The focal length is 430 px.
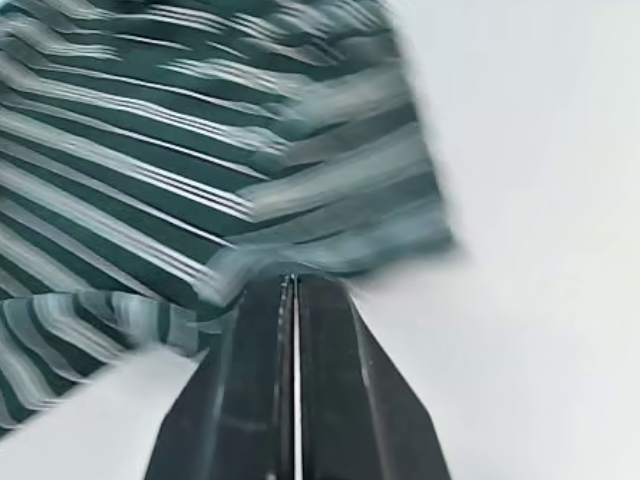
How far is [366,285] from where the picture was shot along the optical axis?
17.3 cm

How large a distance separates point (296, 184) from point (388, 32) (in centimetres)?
9.9

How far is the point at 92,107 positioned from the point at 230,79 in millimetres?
101

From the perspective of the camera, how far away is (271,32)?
250 millimetres

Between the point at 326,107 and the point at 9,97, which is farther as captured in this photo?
the point at 9,97

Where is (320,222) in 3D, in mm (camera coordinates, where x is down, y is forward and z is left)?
(-8, 190, 0)

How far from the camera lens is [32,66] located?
0.321 metres

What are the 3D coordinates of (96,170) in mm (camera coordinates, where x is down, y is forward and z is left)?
(-40, 245, 128)

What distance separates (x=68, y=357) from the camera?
0.191 m

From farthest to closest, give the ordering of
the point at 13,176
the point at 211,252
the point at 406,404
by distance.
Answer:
the point at 13,176 → the point at 211,252 → the point at 406,404

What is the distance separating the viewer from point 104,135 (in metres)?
0.257

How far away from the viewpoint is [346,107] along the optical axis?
215 millimetres

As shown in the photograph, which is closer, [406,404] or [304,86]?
[406,404]

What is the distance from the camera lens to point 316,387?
60 mm

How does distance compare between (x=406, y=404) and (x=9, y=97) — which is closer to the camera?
(x=406, y=404)

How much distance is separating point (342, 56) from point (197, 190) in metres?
0.100

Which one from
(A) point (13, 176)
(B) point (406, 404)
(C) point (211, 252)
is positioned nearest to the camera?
(B) point (406, 404)

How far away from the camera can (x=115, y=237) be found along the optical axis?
0.714 ft

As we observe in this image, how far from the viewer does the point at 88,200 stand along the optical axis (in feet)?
0.778

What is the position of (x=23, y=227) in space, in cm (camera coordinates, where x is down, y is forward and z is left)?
(-0.7, 24.6, 17.5)

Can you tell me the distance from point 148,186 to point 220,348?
182mm

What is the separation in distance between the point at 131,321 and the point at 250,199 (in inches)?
3.09

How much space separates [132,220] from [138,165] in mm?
35
